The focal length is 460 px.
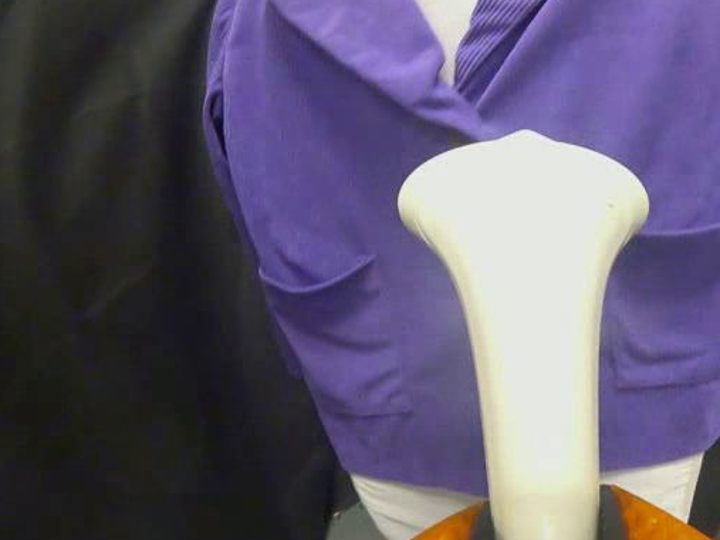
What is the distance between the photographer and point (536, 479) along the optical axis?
10.5 cm

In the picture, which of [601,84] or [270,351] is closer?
[601,84]

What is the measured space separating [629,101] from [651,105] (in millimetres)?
14

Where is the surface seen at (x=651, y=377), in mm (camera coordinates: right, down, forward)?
(205, 89, 277)

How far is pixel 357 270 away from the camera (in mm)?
332

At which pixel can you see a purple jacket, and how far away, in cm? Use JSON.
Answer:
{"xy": [609, 58], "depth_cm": 23.2}

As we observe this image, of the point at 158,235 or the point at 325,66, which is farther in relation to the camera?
the point at 158,235

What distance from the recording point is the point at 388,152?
0.991ft

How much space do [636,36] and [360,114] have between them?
0.611ft

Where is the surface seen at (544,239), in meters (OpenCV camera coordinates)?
(0.054, -0.011, 0.129)

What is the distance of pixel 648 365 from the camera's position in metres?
0.277

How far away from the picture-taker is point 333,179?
0.325 m

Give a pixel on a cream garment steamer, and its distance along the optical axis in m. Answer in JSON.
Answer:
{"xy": [531, 300], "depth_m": 0.124}

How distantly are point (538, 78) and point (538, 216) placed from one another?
17.5 centimetres

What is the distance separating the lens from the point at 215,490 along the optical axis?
0.963m

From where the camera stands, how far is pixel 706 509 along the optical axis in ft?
1.415

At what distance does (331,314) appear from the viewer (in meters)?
0.356

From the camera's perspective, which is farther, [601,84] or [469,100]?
[469,100]

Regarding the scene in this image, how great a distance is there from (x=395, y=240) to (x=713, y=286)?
222 millimetres
